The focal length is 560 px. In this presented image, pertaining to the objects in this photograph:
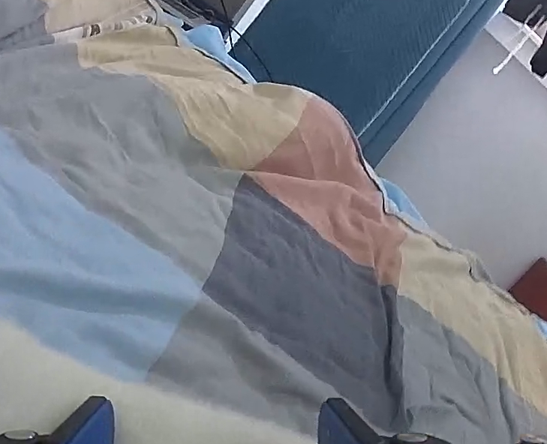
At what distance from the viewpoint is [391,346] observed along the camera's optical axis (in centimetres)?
41.4

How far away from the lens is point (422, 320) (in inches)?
18.52

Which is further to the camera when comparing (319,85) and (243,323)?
(319,85)

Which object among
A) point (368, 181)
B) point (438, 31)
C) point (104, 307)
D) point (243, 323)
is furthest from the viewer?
point (438, 31)

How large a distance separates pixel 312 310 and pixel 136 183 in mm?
145

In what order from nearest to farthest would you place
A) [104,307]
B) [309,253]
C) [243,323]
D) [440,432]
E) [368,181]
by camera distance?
[104,307]
[243,323]
[440,432]
[309,253]
[368,181]

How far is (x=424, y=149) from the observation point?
2158mm

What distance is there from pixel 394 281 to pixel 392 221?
10.9cm

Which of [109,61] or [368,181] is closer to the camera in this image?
[109,61]

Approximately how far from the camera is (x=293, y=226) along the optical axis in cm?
44.6

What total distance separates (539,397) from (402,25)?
2.980ft

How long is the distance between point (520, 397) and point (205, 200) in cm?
34.6

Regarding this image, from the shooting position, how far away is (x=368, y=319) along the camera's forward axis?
42.2cm

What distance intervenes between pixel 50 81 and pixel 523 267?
2.290 meters

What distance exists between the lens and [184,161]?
41.1 centimetres

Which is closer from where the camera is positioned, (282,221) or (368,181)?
(282,221)

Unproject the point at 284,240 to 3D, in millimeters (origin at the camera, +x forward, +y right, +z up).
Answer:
(423, 8, -14)

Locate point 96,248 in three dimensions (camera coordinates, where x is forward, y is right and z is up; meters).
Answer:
(0.280, -0.091, -0.013)

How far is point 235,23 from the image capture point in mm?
1233

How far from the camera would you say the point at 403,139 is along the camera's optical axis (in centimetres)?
215.8

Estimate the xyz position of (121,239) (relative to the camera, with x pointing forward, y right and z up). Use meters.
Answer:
(0.299, -0.082, -0.009)

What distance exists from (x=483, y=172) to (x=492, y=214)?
0.611ft

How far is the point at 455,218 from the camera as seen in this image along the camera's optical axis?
2253 millimetres
